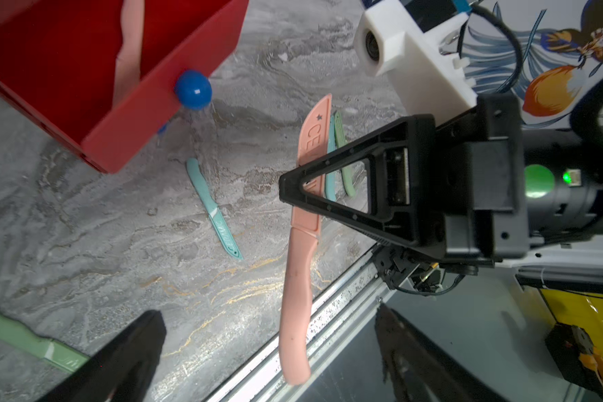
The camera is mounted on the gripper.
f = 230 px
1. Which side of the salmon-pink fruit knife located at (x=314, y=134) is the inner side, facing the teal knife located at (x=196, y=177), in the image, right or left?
Left.
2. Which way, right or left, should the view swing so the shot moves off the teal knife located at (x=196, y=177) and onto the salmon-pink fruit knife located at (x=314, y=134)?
Right.
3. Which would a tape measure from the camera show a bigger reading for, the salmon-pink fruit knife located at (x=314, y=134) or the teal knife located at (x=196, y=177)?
The teal knife.
